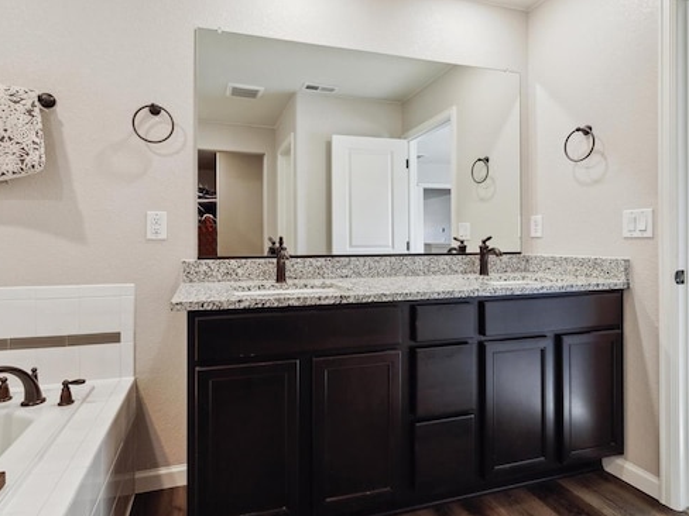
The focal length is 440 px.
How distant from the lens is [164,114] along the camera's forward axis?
1938 millimetres

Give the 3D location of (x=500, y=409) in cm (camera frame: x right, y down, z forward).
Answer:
(63, 62, 181)

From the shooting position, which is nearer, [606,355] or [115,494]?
[115,494]

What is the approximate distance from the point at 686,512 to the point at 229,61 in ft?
8.92

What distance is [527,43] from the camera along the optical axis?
2.57m

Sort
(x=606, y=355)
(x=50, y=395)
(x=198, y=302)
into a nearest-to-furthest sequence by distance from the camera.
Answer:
(x=198, y=302) → (x=50, y=395) → (x=606, y=355)

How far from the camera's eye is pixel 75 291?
72.3 inches

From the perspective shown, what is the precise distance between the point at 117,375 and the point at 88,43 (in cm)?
142

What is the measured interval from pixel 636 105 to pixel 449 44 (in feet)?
3.25

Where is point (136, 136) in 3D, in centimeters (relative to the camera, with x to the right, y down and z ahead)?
(-90, -53, 190)

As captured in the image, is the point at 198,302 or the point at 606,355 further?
the point at 606,355

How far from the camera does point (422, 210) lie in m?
2.40

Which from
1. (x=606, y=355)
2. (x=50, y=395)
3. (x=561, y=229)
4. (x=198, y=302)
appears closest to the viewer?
(x=198, y=302)

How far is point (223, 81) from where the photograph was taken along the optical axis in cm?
205

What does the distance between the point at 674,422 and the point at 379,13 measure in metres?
2.30

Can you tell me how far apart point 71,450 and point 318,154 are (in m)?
1.58

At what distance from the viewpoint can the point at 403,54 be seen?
2316 millimetres

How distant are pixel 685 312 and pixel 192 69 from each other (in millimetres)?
2320

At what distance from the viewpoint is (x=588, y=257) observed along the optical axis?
2.17 m

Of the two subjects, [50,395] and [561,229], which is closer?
[50,395]

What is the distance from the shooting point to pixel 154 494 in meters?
1.91

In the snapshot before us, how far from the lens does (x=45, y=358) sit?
180 centimetres

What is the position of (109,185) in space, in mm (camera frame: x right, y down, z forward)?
(-1006, -312, 1881)
